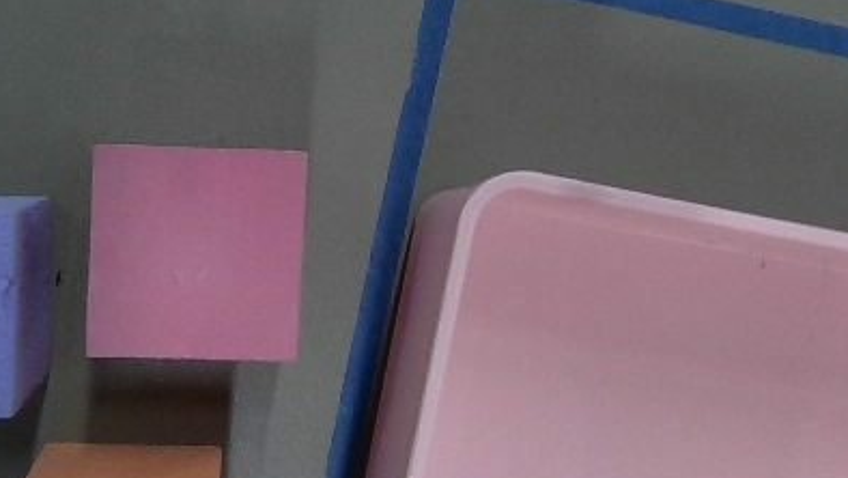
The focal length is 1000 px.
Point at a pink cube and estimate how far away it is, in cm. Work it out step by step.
Pixel: (194, 265)
Endpoints: (91, 249), (302, 257)
Apparent span = √((302 − 91)² + (257 − 249)²) = 211 px
Real span ≈ 5.9 cm
Depth = focal length × real span ÷ apparent span = 1000 × 5.9 ÷ 211 = 28.0 cm
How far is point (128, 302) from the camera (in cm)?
27.8
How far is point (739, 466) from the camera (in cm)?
34.6
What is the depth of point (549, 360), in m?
0.340
